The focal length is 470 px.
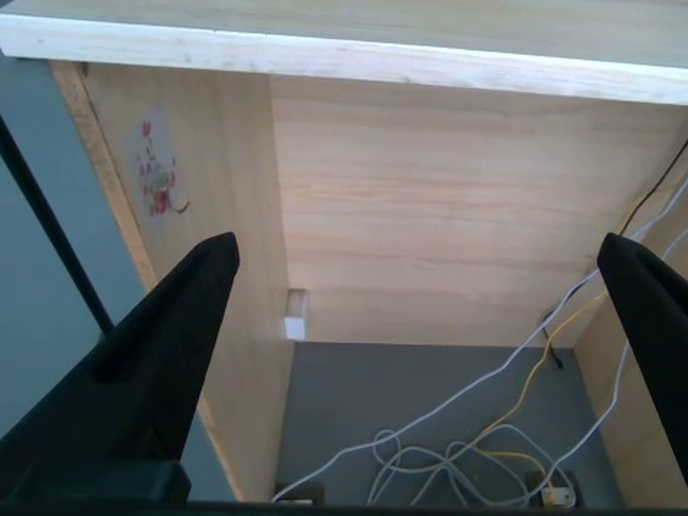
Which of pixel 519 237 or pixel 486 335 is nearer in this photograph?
pixel 519 237

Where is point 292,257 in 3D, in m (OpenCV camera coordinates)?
(-0.099, -0.001, 0.979)

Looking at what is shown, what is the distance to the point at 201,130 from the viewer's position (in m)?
0.434

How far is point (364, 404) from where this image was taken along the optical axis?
1.086 meters

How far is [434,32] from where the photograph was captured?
0.213 metres

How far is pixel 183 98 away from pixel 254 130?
25.2 cm

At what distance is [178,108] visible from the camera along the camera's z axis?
379mm

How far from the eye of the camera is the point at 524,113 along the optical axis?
0.743 m

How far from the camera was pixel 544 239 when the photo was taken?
0.928 metres

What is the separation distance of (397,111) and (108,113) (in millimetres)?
538

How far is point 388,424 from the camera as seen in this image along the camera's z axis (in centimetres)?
105.5

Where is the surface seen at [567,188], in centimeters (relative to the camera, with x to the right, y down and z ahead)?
(40.3, -12.6, 83.9)

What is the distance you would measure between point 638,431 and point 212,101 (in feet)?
3.216

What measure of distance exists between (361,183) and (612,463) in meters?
0.812

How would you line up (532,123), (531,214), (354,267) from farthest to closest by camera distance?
(354,267) → (531,214) → (532,123)

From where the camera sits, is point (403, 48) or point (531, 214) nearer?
point (403, 48)

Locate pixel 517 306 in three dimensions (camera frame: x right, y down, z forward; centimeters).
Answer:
(39.8, 11.1, 107.5)

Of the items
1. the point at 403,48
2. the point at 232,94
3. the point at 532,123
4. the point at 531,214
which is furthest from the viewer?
the point at 531,214

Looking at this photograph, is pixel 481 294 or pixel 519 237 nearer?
pixel 519 237

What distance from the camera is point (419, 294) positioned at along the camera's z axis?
3.456 ft

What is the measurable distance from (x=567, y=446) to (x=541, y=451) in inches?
2.55

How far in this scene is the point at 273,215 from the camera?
80.3 cm

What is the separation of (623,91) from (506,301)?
35.71 inches
